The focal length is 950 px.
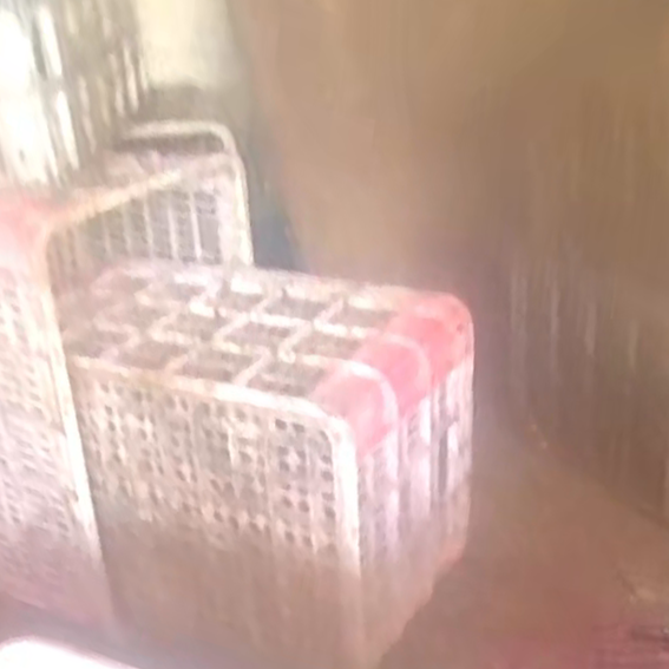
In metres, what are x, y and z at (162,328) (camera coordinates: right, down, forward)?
(-0.196, -0.006, 1.068)

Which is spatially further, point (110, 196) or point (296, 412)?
point (110, 196)

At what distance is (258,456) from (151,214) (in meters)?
0.52

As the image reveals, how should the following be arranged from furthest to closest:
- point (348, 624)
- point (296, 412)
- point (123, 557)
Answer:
point (123, 557) → point (348, 624) → point (296, 412)

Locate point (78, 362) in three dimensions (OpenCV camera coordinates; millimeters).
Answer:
(-273, 30, 989)

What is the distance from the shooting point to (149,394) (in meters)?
0.95

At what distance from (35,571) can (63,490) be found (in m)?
0.17

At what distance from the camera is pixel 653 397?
51.72 inches

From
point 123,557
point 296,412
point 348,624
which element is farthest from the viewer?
point 123,557

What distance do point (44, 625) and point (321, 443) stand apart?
544mm

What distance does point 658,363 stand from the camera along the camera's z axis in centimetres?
130.9

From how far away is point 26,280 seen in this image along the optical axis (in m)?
0.93

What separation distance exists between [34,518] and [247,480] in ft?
1.08

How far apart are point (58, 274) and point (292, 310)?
42.5 cm

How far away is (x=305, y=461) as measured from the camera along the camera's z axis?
885 mm

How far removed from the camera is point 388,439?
36.89 inches

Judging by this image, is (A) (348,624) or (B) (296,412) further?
(A) (348,624)

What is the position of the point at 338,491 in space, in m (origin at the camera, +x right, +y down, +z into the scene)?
(0.003, 0.148, 0.883)

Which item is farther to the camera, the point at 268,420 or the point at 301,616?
the point at 301,616

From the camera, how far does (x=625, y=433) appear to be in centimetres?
133.8

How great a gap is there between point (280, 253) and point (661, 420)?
970 millimetres

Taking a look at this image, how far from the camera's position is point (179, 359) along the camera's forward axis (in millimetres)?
996

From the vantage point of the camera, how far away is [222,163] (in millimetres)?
1191
